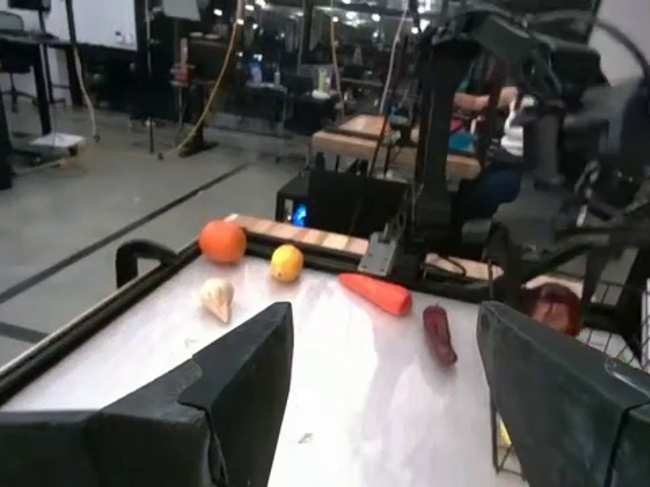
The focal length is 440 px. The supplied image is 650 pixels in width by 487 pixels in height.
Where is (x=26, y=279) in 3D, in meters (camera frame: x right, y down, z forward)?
(-1.442, 0.174, 2.172)

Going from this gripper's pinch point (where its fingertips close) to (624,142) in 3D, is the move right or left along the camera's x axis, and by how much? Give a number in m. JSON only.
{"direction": "right", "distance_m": 0.241}

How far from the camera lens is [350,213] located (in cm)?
201.2

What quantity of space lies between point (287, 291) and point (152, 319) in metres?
0.205

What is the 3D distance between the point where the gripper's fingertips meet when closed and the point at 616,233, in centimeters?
38.8

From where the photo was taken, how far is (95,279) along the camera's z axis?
224.5cm

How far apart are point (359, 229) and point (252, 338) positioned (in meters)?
1.949

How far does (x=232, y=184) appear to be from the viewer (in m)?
3.930

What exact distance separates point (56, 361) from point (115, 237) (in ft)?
7.926

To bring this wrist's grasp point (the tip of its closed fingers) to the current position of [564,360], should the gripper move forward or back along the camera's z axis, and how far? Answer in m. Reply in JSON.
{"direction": "back", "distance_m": 0.039}

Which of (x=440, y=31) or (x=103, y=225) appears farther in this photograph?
(x=103, y=225)

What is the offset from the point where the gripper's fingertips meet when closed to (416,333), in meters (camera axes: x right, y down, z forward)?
(0.118, 0.111, 0.522)

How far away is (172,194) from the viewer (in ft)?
11.601

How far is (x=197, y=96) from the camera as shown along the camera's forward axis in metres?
4.691

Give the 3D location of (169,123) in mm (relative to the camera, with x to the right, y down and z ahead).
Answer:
(-1704, -1322, 4919)

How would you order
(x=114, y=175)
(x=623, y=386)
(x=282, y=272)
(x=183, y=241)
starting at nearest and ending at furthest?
(x=623, y=386) < (x=282, y=272) < (x=183, y=241) < (x=114, y=175)

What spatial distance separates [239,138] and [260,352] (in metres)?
5.289

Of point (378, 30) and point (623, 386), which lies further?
point (378, 30)

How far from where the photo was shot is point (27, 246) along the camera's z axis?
2472 mm

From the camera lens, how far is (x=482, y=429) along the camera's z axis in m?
0.471

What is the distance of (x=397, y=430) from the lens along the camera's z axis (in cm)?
45.9

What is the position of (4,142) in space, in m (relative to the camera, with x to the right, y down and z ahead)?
(-2.198, -0.694, 3.099)

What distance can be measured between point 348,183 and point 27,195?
2.471m

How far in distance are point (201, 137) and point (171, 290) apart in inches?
177.28

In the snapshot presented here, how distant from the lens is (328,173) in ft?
6.565

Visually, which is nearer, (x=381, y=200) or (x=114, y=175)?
(x=381, y=200)

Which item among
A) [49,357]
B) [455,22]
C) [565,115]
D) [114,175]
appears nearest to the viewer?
[565,115]
